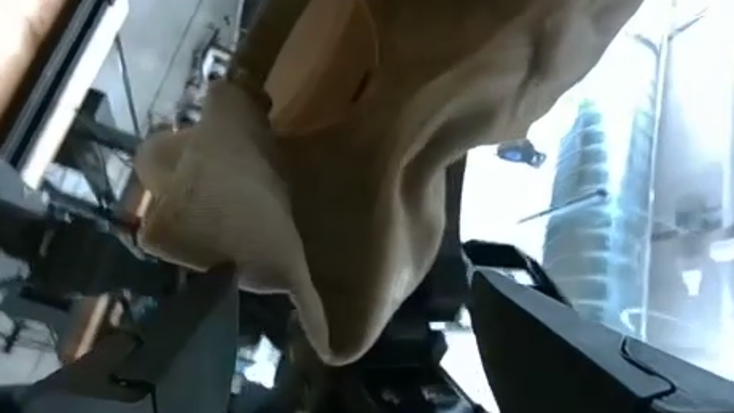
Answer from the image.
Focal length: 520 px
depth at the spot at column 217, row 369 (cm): 8.3
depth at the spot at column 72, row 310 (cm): 134.3
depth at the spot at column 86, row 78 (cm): 69.9
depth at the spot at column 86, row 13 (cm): 61.6
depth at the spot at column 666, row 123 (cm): 289.7
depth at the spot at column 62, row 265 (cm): 51.1
